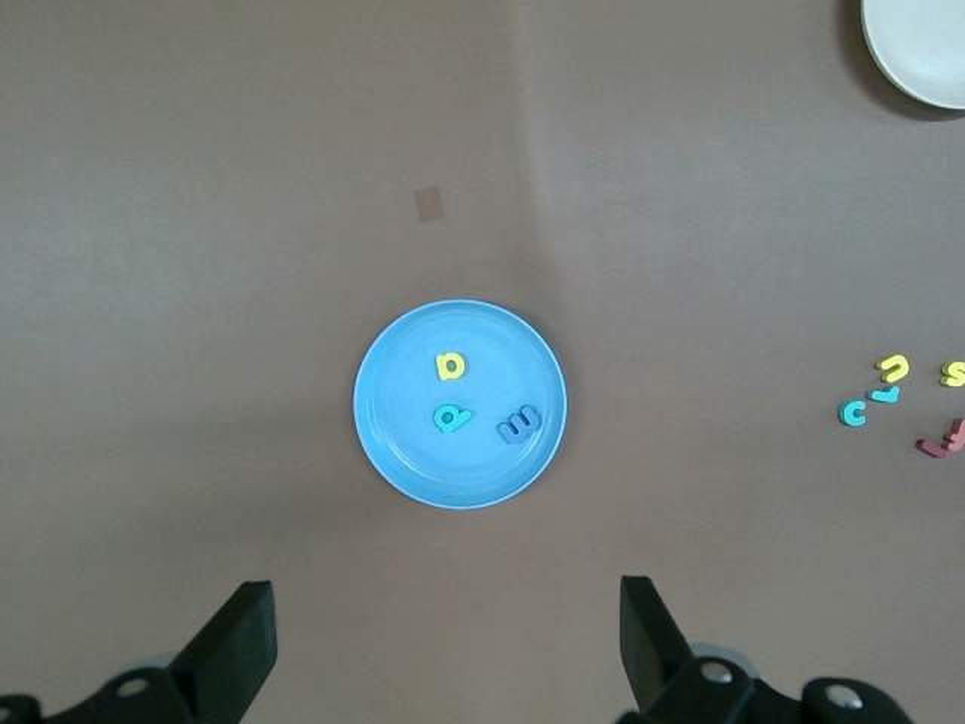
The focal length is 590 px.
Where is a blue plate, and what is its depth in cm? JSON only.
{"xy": [460, 388], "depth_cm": 56.1}
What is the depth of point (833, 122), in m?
0.54
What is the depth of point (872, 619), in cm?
60.0
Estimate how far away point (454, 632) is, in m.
0.60
